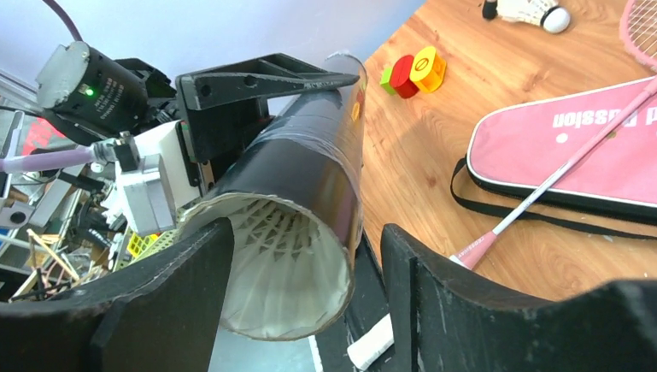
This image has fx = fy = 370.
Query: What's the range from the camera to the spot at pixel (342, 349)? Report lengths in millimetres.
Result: The spot at pixel (342, 349) sits about 451 mm away.
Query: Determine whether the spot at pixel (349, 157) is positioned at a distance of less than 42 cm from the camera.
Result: yes
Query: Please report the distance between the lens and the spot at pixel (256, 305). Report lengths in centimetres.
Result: Roughly 14.5 cm.
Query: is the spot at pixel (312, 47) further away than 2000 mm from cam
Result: no
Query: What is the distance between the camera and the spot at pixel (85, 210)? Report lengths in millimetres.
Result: 2685 mm from the camera.
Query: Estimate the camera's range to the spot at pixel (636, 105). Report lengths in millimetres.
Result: About 336 mm.
